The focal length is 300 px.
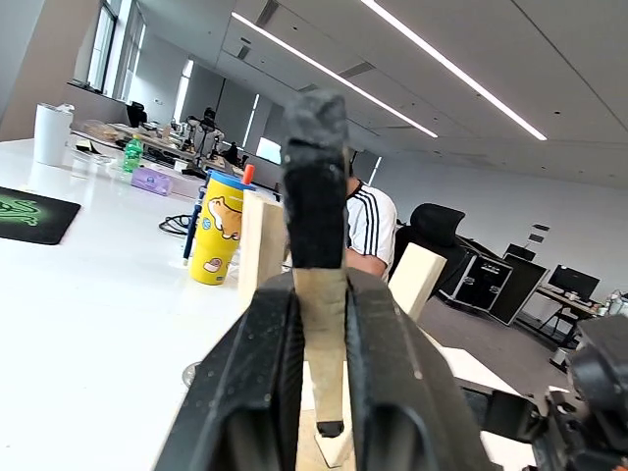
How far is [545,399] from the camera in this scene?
17.9 cm

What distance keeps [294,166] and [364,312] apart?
3.5cm

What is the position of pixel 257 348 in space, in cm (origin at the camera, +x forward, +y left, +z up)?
(6.0, 1.3, -1.9)

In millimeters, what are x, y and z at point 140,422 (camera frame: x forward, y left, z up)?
(274, 166, -152)

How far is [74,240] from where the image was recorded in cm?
55.5

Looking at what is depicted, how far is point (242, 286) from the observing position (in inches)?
8.17

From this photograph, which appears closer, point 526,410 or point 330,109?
point 330,109

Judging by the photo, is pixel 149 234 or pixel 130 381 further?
pixel 149 234

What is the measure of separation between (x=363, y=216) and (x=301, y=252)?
1073 mm

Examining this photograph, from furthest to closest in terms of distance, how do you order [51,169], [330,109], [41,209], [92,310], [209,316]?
[51,169], [41,209], [209,316], [92,310], [330,109]

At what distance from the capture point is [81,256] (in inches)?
20.17

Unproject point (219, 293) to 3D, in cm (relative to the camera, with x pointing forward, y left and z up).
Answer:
(56.8, 19.4, -7.0)

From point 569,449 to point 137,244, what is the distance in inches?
28.53

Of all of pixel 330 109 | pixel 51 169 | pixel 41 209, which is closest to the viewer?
pixel 330 109

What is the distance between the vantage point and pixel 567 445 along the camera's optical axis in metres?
0.155

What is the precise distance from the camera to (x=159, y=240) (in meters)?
0.706

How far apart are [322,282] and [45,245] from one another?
0.635 metres

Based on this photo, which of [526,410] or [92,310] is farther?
[92,310]

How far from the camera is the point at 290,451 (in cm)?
6.2

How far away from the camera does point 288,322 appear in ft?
0.224

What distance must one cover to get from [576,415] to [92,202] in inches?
39.11

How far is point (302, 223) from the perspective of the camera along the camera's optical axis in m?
0.066

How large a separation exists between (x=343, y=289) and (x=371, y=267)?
96.5cm
